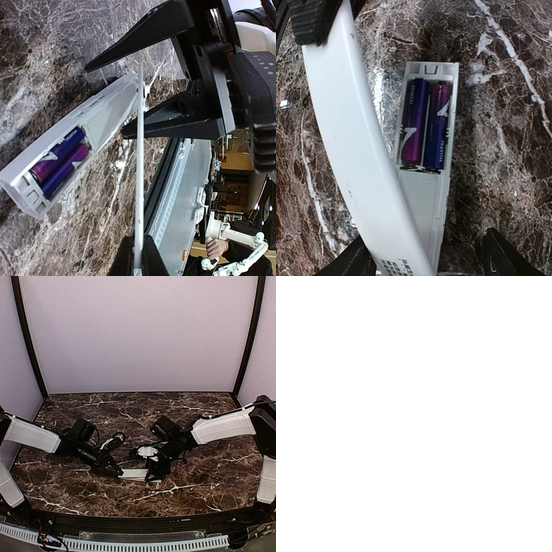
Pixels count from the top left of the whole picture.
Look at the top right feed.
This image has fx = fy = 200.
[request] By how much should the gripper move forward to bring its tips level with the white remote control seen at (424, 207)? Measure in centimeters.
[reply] The white remote control seen at (424, 207): 0.5 cm.
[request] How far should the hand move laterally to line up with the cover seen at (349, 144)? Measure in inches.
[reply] 1.0 in left, roughly.
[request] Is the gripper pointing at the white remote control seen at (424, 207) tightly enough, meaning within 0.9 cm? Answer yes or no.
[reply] no
